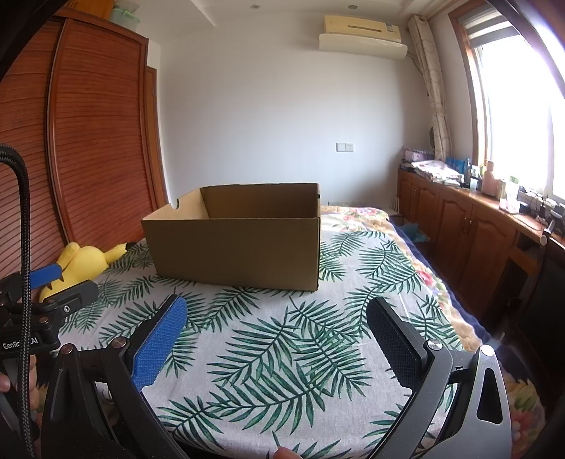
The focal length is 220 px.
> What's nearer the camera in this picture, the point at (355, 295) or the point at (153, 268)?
The point at (355, 295)
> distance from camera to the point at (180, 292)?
Roughly 33.6 cm
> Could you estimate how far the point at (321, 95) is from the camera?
Roughly 175.1 cm
